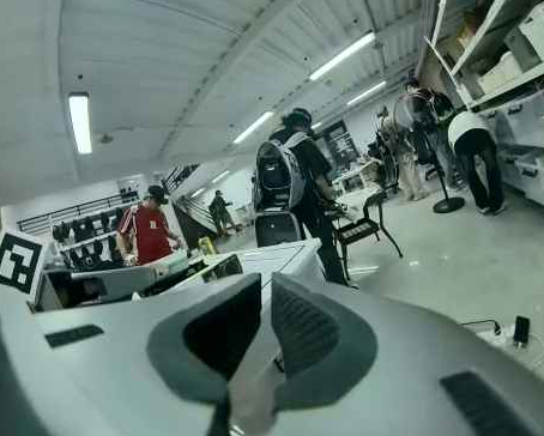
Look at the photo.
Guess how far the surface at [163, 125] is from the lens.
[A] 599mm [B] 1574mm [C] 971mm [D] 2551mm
[D] 2551mm
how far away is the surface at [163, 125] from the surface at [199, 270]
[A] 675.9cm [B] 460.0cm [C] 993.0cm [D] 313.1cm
[D] 313.1cm
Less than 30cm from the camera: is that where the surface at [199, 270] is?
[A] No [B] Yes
[A] No
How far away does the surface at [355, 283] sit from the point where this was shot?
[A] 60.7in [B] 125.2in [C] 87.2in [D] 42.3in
[A] 60.7in
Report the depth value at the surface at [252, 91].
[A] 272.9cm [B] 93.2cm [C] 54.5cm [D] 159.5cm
[A] 272.9cm
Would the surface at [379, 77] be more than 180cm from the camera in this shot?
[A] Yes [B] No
[A] Yes
